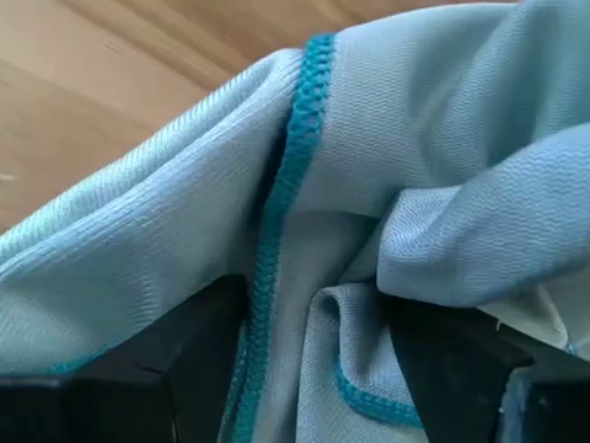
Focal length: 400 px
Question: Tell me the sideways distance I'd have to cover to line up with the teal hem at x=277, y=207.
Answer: Left 10 millimeters

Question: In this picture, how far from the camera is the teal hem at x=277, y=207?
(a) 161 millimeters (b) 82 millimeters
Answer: (b)

